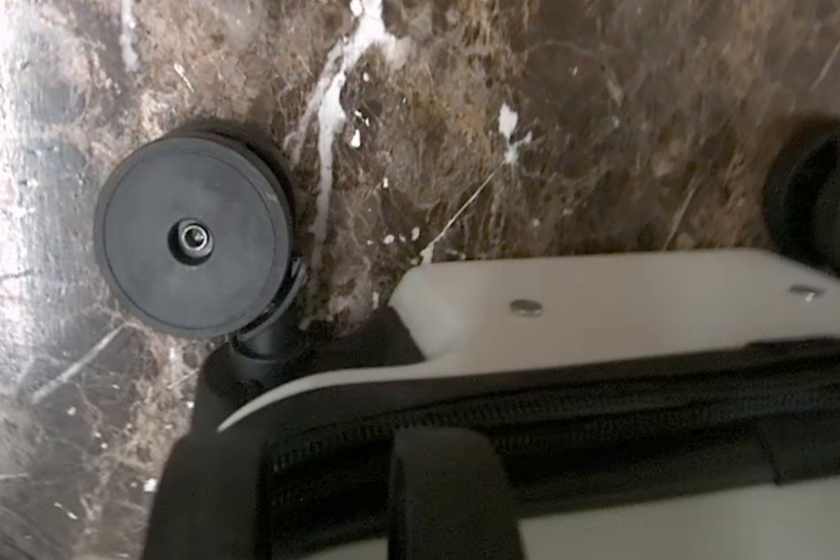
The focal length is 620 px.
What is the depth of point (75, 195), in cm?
21.3
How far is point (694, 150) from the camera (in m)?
0.245
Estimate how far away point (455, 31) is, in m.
0.216
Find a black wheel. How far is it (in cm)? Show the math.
Location: (192, 231)
Endpoints: (94, 229), (293, 229)
Apparent size = 293 - 94 = 199 px
Physical size: about 6.1 cm
Distance = focal length * physical size / apparent size = 620 * 6.1 / 199 = 19.0 cm
